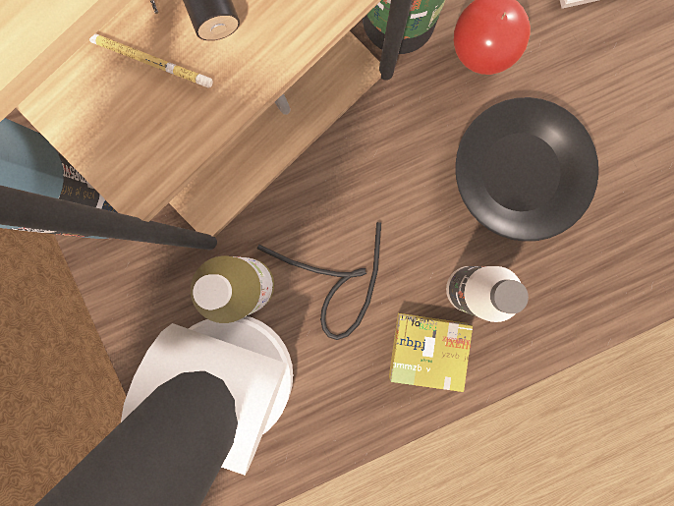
Which of the two, the spot at pixel (308, 51) or the box @ (430, 353), is further from the camera? box @ (430, 353)
distance camera the plate @ (527, 169)
Use millimetres. Just the number. 573
what's the real distance the plate @ (527, 169) to the box @ (430, 353)
Use millimetres. Just the number. 244
